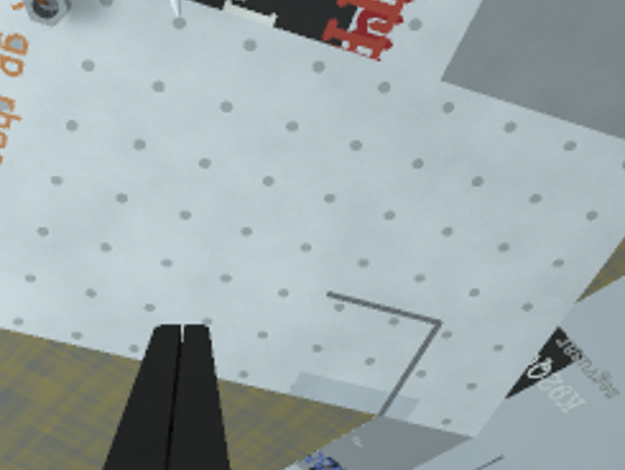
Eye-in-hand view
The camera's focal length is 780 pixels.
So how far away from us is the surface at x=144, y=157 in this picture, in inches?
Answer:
11.1 inches.
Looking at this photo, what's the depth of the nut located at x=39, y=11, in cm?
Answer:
23.9 centimeters.
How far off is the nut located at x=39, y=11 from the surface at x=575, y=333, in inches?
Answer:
10.2 inches.
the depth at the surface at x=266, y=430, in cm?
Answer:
38.0 centimeters.
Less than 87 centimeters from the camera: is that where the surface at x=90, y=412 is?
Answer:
Yes.
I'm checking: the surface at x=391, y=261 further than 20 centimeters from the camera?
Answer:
Yes.
